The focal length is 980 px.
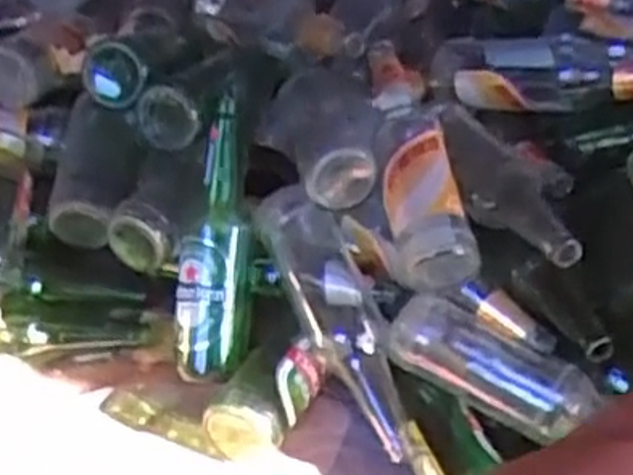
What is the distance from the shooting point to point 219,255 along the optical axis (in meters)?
0.857

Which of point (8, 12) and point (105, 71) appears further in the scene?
point (8, 12)

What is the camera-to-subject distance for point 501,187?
0.857 m

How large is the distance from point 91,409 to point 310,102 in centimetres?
35.6

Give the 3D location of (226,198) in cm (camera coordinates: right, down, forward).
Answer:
(-8.4, -3.5, 91.4)

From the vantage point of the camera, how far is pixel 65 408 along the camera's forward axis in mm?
866

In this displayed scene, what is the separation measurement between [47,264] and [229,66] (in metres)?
0.268

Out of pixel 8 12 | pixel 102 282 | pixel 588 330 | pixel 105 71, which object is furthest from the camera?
pixel 8 12

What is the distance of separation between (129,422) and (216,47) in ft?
1.328

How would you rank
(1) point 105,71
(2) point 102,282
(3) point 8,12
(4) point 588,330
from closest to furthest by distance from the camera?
(4) point 588,330 → (1) point 105,71 → (2) point 102,282 → (3) point 8,12

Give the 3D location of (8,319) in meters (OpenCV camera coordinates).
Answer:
(-0.283, 0.076, 0.899)

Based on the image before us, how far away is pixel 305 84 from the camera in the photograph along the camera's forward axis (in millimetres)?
948

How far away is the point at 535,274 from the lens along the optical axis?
2.761 ft

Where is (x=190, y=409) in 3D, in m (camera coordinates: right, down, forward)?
(-0.113, 0.155, 0.874)

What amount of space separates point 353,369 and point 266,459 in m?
0.109

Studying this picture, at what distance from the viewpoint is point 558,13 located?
959mm

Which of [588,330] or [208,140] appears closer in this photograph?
[588,330]

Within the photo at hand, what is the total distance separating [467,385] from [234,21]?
0.471m

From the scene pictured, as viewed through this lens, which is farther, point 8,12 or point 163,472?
point 8,12

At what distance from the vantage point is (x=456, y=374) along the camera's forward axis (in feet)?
2.660

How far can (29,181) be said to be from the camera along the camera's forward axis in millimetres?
948

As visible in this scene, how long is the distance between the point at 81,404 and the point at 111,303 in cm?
12.3

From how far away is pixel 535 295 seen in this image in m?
0.849
